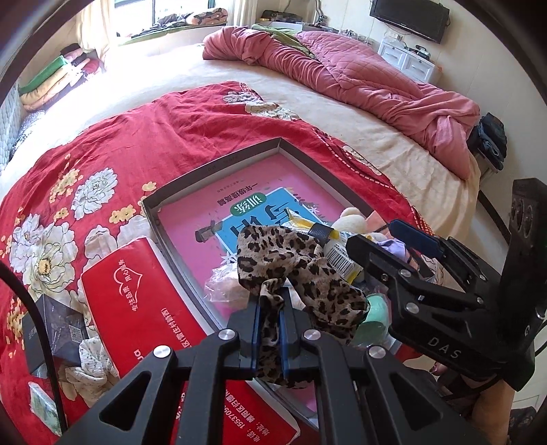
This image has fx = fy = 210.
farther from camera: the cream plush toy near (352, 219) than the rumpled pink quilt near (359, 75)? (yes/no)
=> no
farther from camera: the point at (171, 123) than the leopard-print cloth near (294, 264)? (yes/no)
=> yes
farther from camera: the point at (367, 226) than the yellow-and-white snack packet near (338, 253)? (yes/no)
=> yes
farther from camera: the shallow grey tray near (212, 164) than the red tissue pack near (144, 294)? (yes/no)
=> yes
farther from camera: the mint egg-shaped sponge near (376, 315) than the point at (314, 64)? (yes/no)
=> no
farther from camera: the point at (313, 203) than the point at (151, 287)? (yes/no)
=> yes
